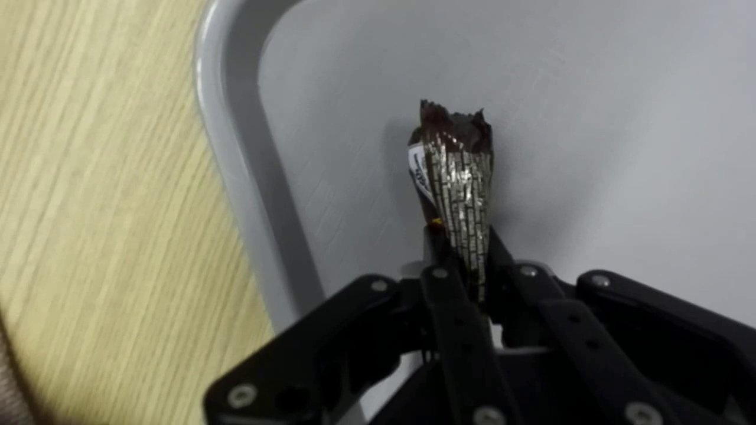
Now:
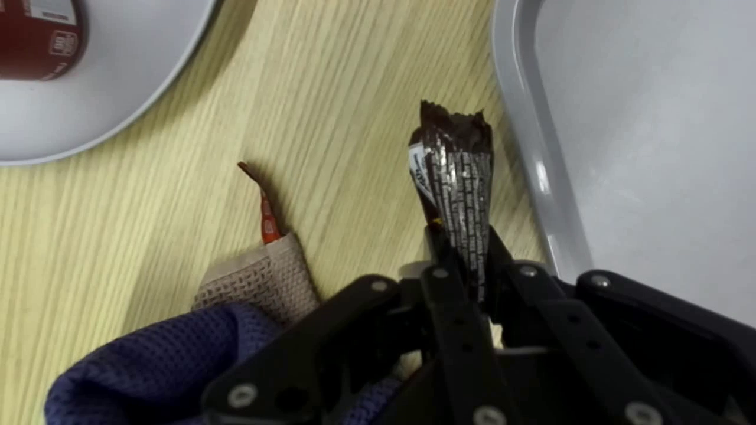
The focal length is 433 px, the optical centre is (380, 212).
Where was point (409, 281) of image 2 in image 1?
on the gripper
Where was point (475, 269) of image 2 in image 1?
on the gripper
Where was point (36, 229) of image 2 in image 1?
out of view
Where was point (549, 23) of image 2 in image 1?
[270, 44]
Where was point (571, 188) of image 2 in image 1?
[303, 223]
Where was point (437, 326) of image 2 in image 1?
on the gripper
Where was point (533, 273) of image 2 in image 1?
on the gripper
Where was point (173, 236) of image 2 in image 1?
out of view
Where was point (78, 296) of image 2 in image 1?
out of view
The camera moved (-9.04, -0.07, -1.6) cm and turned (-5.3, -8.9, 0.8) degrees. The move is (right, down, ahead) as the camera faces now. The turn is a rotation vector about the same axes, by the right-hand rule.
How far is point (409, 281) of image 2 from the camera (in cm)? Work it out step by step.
Same point in image 1: it moves with the camera, so can't triangulate
Estimated depth ≈ 13.4 cm
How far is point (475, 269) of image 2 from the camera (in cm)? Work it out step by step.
Same point in image 1: it moves with the camera, so can't triangulate
Estimated depth ≈ 14.1 cm
